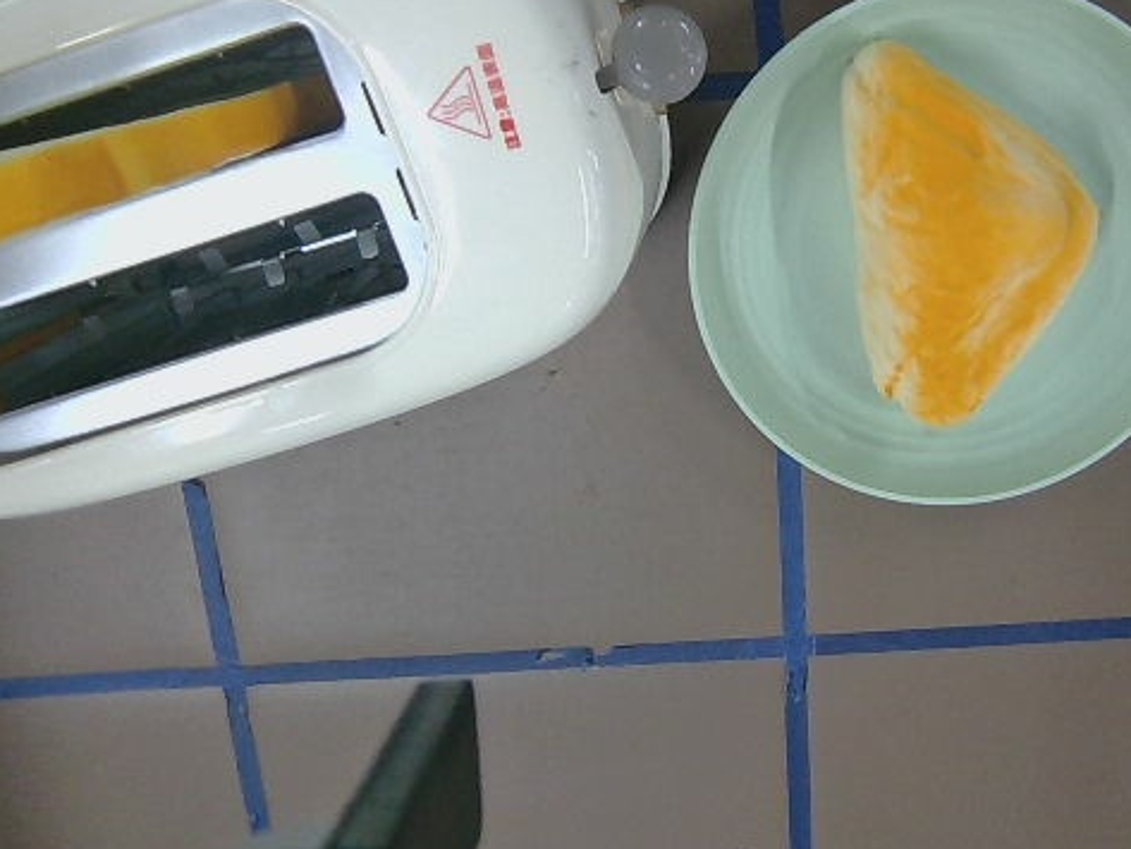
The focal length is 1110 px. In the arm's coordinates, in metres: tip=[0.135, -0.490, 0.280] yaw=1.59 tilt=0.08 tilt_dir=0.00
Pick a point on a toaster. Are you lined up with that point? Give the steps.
Toaster: at (314, 154)
Going straight down, the gripper lands at: (757, 313)
Error right in the image ≈ -0.108 m
Error up in the image ≈ 0.072 m
Image right, in the arm's axes = (cos(yaw), sin(yaw)) = (cos(1.59), sin(1.59)) = (-0.019, 1.000)
Image up, in the arm's axes = (-sin(yaw), cos(yaw)) = (-1.000, -0.019)
Move = error right × image right + error up × image up = -0.108 × (-0.019, 1.000) + 0.072 × (-1.000, -0.019) = (-0.070, -0.109) m
New position = tip + move = (0.135, -0.490) + (-0.070, -0.109) = (0.065, -0.599) m
Length of the move = √((-0.070)² + (-0.109)²) = 0.130 m
Lined up (within 0.02 m)? 0.130 ≥ 0.02, so no
